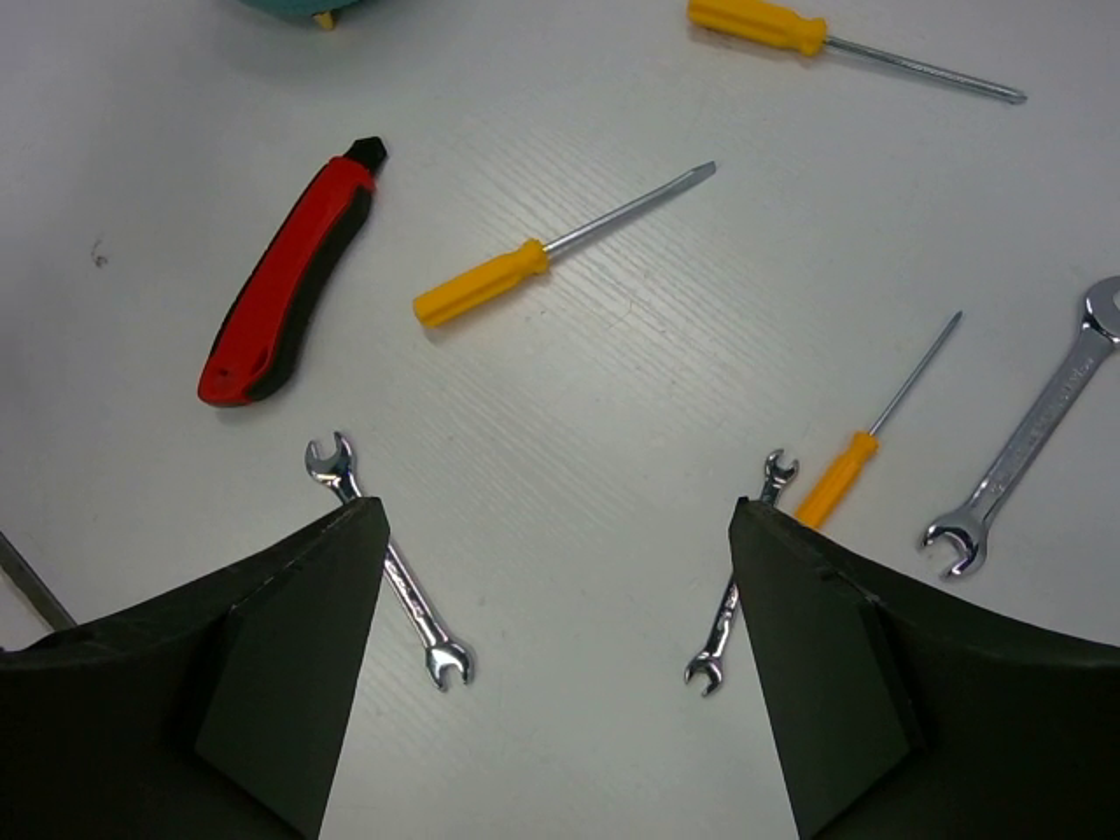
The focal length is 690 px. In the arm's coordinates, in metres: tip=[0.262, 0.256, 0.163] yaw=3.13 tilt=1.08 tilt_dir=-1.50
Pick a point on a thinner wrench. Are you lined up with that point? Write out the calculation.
Thinner wrench: pixel (706, 664)
Spot straight below the gripper: (615, 544)
Gap right in the picture ≈ 0.038 m
Gap up in the picture ≈ -0.050 m
Picture right, in the arm's axes = (cos(yaw), sin(yaw)) = (cos(3.13), sin(3.13)) = (-1.000, 0.012)
Picture up, in the arm's axes = (-sin(yaw), cos(yaw)) = (-0.012, -1.000)
Move = gap right × picture right + gap up × picture up = 0.038 × (-1.000, 0.012) + (-0.050) × (-0.012, -1.000) = (-0.037, 0.050) m
New position = tip + move = (0.262, 0.256) + (-0.037, 0.050) = (0.225, 0.306) m
Distance to move = √((-0.037)² + 0.050²) = 0.062 m
Lined up (within 0.02 m)? 0.062 ≥ 0.02, so no
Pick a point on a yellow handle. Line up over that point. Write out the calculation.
Yellow handle: pixel (464, 293)
Spot straight below the gripper: (615, 544)
Gap right in the picture ≈ -0.066 m
Gap up in the picture ≈ 0.115 m
Picture right, in the arm's axes = (cos(yaw), sin(yaw)) = (cos(3.13), sin(3.13)) = (-1.000, 0.012)
Picture up, in the arm's axes = (-sin(yaw), cos(yaw)) = (-0.012, -1.000)
Move = gap right × picture right + gap up × picture up = -0.066 × (-1.000, 0.012) + 0.115 × (-0.012, -1.000) = (0.065, -0.116) m
New position = tip + move = (0.262, 0.256) + (0.065, -0.116) = (0.327, 0.140) m
Distance to move = √(0.065² + (-0.116)²) = 0.133 m
Already lined up (within 0.02 m)? 0.133 ≥ 0.02, so no
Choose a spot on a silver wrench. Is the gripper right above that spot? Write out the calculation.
Silver wrench: pixel (333, 471)
Spot straight below the gripper: (615, 544)
Gap right in the picture ≈ -0.133 m
Gap up in the picture ≈ 0.035 m
Picture right, in the arm's axes = (cos(yaw), sin(yaw)) = (cos(3.13), sin(3.13)) = (-1.000, 0.012)
Picture up, in the arm's axes = (-sin(yaw), cos(yaw)) = (-0.012, -1.000)
Move = gap right × picture right + gap up × picture up = -0.133 × (-1.000, 0.012) + 0.035 × (-0.012, -1.000) = (0.133, -0.037) m
New position = tip + move = (0.262, 0.256) + (0.133, -0.037) = (0.395, 0.219) m
Distance to move = √(0.133² + (-0.037)²) = 0.138 m
Lined up (within 0.02 m)? 0.138 ≥ 0.02, so no
